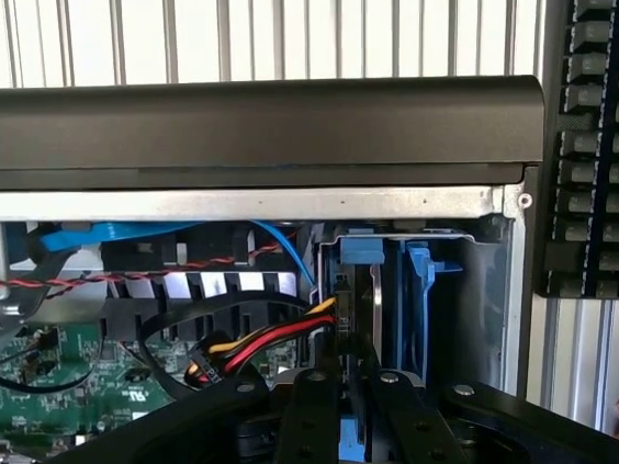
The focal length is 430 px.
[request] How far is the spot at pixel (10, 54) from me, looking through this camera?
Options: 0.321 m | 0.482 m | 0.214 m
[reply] 0.321 m
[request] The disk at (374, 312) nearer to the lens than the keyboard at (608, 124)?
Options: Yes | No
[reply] Yes
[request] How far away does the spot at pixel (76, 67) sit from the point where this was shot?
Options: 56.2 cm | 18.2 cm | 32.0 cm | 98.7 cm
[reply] 32.0 cm
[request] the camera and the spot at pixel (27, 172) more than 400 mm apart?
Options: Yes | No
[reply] No
